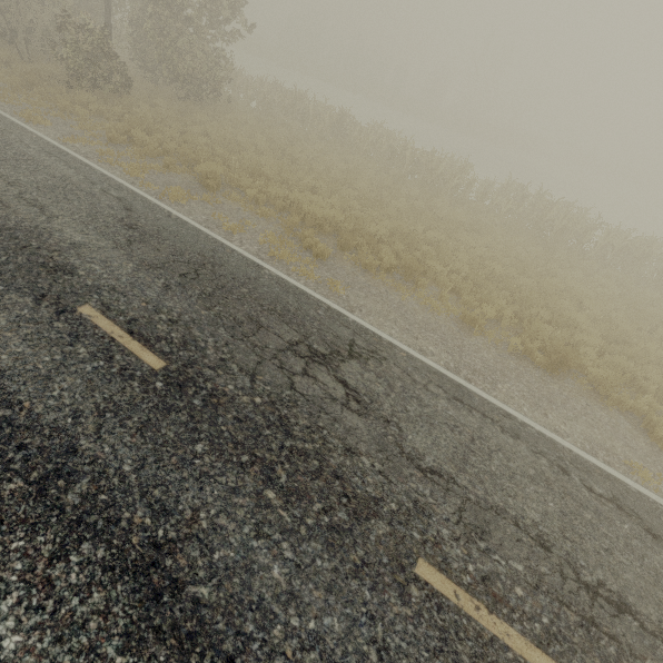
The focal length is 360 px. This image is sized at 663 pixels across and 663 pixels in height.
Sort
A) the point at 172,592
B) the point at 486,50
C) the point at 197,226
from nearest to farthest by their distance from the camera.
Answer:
1. the point at 172,592
2. the point at 197,226
3. the point at 486,50

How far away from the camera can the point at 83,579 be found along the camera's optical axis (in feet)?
10.3

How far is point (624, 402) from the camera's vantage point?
307 inches

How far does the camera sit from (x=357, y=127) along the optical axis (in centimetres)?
2049

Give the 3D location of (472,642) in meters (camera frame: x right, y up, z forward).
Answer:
(1.39, -3.09, 3.56)

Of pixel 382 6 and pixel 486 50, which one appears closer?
pixel 486 50

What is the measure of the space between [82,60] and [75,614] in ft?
59.2

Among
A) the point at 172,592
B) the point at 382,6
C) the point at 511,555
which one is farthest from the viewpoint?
the point at 382,6

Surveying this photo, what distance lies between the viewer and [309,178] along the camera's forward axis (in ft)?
41.9

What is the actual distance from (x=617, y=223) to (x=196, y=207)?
31750mm

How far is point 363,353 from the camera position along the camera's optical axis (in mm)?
6589

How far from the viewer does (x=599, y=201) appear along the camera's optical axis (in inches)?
1287

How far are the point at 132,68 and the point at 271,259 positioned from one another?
20.1m

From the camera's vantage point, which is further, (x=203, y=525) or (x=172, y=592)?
(x=203, y=525)

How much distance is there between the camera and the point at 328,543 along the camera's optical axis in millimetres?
3883

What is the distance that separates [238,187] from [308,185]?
2.64 metres

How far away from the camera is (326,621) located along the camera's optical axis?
3.37 meters

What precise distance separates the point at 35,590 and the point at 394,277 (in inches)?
345

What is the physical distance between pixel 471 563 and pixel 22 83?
788 inches

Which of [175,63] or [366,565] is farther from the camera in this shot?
[175,63]
